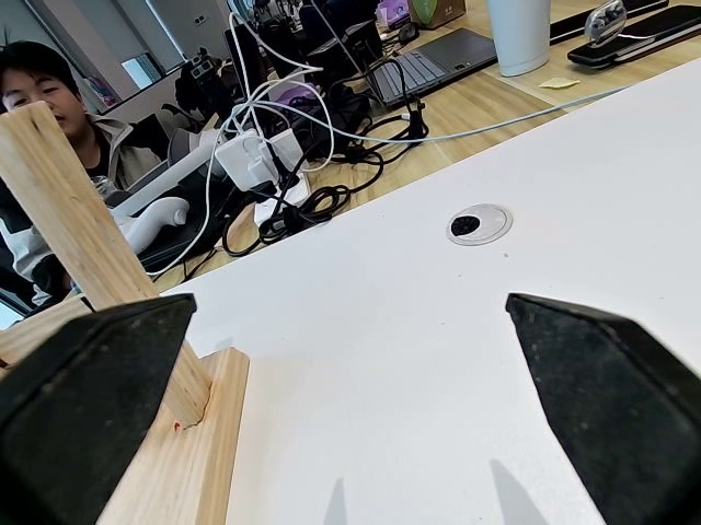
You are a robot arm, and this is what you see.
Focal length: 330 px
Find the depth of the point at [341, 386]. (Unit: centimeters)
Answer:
25.2 cm
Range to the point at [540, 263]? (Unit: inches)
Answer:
10.1 in
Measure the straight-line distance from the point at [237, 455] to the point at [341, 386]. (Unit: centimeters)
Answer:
9.2 cm
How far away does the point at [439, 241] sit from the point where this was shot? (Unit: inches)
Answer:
12.5 in
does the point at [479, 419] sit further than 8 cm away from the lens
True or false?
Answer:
true
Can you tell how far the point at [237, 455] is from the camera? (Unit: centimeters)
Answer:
24.9 cm
